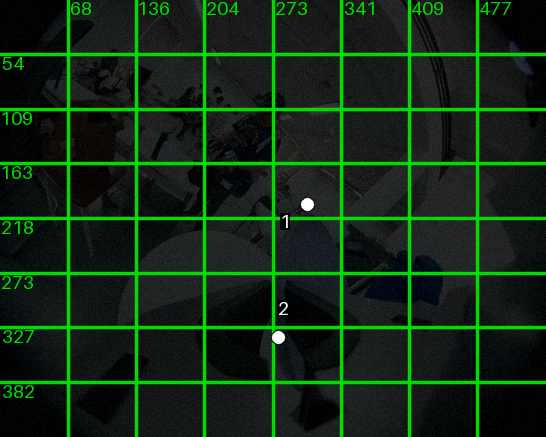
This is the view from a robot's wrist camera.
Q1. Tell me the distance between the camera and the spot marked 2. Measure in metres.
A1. Roughly 0.079 meters from the viewpoint.

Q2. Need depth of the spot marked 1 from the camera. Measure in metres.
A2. Maybe 5.107 meters.

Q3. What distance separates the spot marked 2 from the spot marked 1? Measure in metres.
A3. They're about 5.255 meters apart.

